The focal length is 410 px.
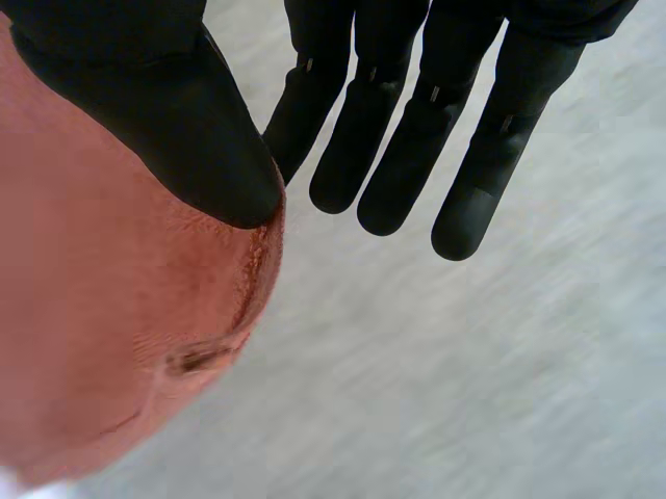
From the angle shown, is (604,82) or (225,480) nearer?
(225,480)

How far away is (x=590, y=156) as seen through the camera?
606 millimetres

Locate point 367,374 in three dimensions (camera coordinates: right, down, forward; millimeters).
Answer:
(50, 167, 532)

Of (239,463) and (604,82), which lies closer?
(239,463)

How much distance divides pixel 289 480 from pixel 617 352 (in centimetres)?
49.0

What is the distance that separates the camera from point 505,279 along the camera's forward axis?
572mm

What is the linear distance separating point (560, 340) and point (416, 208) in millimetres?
277

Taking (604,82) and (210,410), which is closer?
(210,410)

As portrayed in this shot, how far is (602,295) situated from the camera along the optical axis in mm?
588

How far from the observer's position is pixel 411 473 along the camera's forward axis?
52.8cm

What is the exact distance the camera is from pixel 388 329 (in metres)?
0.542

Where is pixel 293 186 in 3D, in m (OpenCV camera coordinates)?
(-0.046, -0.078, 0.541)

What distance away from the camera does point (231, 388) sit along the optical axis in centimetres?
50.6

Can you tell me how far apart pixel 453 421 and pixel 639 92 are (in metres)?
0.572

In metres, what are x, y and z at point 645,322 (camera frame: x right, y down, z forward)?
(0.462, 0.112, 0.593)

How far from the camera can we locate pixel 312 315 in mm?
529

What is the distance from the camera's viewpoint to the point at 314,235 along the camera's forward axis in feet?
1.768

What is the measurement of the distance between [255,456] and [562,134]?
2.030ft

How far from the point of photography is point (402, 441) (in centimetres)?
53.1

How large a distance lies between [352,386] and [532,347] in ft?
0.849

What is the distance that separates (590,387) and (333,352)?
1.218ft
